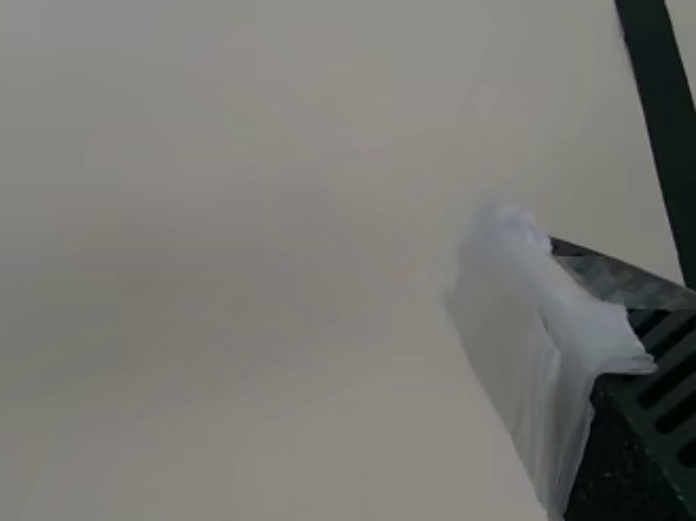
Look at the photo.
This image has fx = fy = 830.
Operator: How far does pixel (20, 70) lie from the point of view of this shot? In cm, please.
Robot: It's about 34.9 cm away.
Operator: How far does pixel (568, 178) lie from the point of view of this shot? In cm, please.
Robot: It's about 32.2 cm away.
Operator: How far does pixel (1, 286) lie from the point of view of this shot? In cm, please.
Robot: It's about 30.4 cm away.
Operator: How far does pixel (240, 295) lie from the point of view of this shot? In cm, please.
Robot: It's about 30.2 cm away.
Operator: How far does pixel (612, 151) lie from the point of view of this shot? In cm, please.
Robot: It's about 32.7 cm away.
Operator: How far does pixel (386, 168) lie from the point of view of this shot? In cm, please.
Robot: It's about 32.5 cm away.
